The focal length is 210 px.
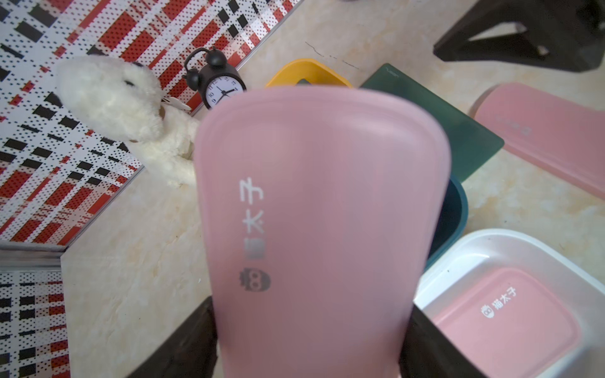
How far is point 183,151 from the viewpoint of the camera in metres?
0.395

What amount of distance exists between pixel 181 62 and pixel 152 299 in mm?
460

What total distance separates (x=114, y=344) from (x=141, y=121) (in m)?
0.387

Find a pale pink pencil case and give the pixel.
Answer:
(320, 213)

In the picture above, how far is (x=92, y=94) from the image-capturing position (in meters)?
0.261

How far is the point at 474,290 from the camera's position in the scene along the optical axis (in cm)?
19.9

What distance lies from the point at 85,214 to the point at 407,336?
77.0 cm

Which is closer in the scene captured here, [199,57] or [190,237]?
[190,237]

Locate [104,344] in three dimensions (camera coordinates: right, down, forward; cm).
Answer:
(-37.6, 27.5, 39.6)

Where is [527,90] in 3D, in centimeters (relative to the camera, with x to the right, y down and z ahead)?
(28.4, -11.5, 27.1)

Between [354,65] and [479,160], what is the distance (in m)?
0.248

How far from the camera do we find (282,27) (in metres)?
0.484

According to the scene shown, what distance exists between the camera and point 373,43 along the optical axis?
1.248ft

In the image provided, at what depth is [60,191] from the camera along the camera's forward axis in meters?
0.485

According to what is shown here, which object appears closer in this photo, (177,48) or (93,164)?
(177,48)

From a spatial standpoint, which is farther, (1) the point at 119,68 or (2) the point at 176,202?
(2) the point at 176,202

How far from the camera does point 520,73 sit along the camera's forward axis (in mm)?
283

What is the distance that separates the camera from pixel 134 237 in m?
0.451
